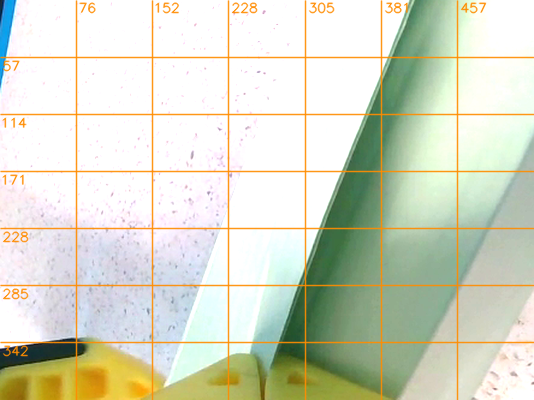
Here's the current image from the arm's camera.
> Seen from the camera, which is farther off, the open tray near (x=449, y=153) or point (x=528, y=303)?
point (x=528, y=303)
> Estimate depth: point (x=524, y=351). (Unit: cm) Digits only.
15.6
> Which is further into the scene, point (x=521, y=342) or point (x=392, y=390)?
point (x=521, y=342)
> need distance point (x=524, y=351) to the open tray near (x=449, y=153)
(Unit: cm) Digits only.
10.8
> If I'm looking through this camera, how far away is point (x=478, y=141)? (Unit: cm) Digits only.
8.1
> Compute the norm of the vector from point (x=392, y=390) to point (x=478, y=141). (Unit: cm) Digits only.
4.8
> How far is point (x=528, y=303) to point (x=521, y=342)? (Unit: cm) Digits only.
1.3
